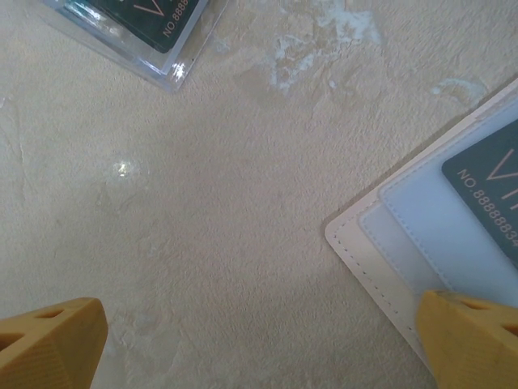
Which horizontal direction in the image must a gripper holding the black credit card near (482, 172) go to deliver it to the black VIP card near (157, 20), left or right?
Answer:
left
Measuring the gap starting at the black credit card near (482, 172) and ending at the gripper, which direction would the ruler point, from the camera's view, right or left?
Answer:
left
